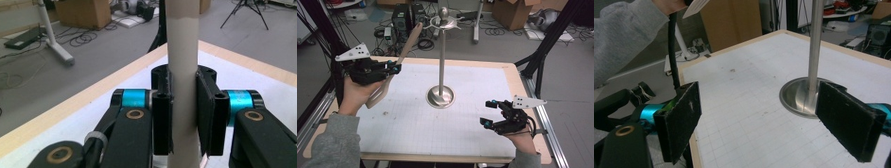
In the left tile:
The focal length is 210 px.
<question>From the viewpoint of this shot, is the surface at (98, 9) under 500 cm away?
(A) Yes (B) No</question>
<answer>(A) Yes</answer>
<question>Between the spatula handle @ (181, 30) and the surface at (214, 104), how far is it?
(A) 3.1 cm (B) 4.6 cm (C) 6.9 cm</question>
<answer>(A) 3.1 cm</answer>
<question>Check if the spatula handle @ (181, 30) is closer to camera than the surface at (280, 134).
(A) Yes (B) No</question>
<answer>(B) No</answer>
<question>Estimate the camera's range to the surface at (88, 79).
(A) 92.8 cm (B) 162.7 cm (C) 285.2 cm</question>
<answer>(B) 162.7 cm</answer>
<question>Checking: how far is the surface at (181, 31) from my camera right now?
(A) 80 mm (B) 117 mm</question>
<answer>(A) 80 mm</answer>
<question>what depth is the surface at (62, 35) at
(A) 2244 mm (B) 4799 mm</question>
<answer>(A) 2244 mm</answer>
